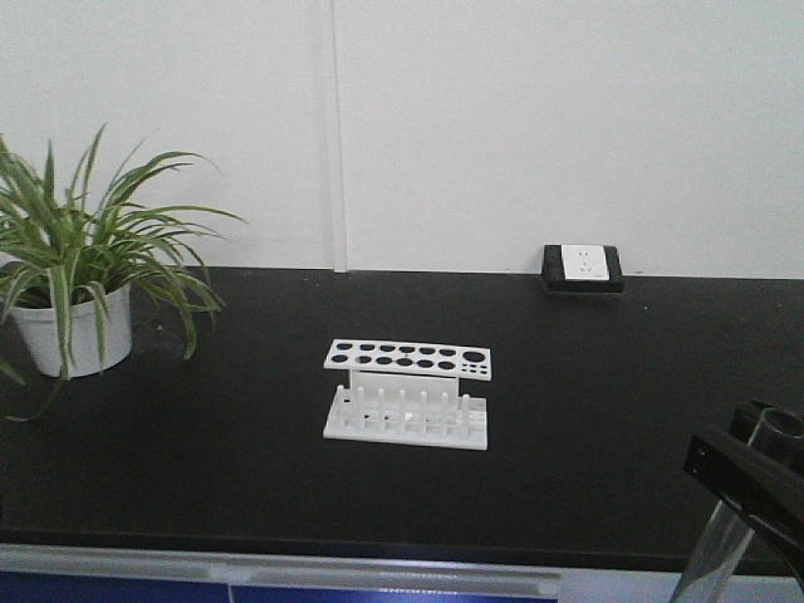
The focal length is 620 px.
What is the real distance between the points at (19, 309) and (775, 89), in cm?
131.5
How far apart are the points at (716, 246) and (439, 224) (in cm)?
57.2
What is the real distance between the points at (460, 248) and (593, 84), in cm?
40.2
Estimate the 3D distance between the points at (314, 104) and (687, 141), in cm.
72.0
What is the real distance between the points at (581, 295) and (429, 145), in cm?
42.1
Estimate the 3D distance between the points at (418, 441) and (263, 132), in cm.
72.1
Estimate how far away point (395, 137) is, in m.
1.207
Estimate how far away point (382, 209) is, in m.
1.267
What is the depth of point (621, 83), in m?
1.153
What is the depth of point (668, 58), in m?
1.133
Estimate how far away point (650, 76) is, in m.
1.144
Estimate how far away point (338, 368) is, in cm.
81.1
